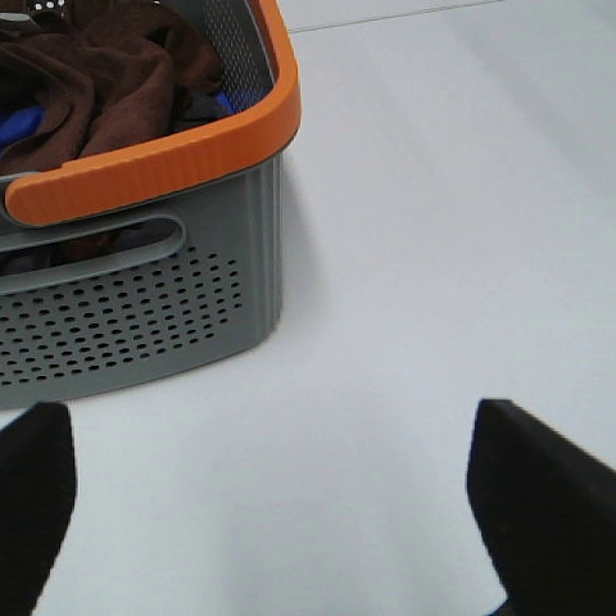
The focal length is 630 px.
Prompt: What lateral and vertical jog brings the TCP onto the line toward the orange-rimmed basket at x=152, y=159 in mm?
Response: Left by 48 millimetres / up by 25 millimetres.

Prompt: How far away along the pointing direction is the orange-rimmed basket at x=152, y=159 from the gripper fingertips in mm?
Response: 169 millimetres.

